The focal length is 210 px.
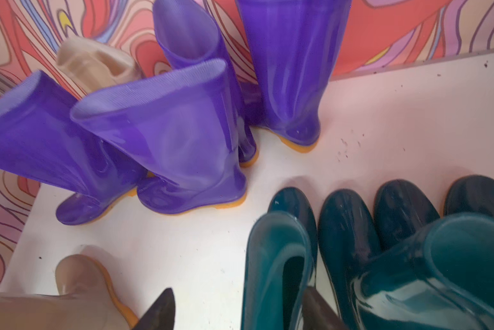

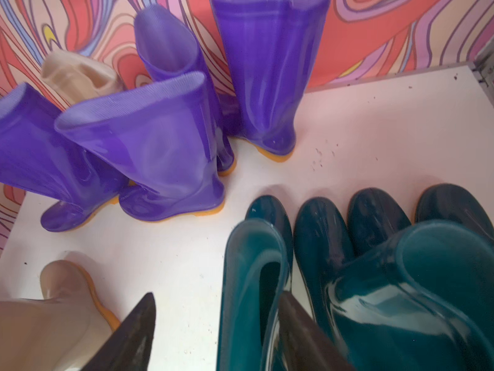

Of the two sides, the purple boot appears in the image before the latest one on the left.
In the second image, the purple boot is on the left.
